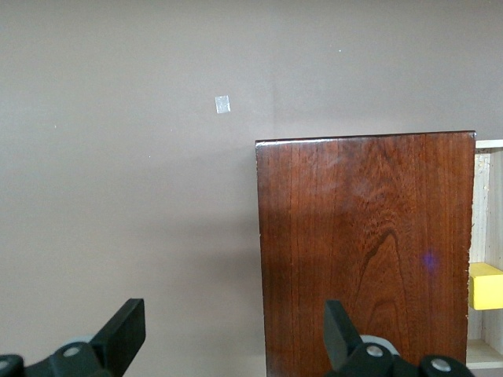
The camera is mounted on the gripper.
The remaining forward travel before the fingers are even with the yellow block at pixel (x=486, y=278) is 245mm.
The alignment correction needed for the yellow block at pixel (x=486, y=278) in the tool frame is 328mm right and 78mm down.
